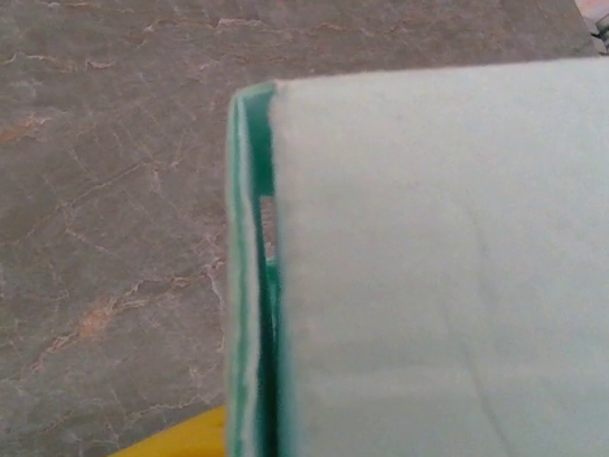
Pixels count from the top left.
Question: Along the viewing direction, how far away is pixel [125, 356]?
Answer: Roughly 0.227 m.

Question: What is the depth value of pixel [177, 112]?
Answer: Roughly 0.287 m.

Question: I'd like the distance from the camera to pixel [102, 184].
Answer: Roughly 0.250 m.

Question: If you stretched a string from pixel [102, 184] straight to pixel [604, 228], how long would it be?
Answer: Roughly 0.233 m.

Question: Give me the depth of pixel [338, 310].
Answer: Roughly 0.060 m.

